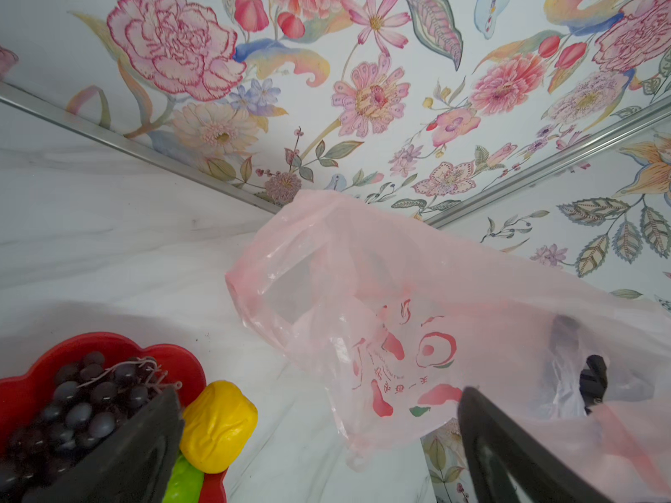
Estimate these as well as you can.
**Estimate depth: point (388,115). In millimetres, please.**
535 mm.

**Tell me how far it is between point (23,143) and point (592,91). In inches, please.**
37 in.

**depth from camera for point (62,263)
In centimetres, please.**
30 cm.

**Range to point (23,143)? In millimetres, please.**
311 mm.

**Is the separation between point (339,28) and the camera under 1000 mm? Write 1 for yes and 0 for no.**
1

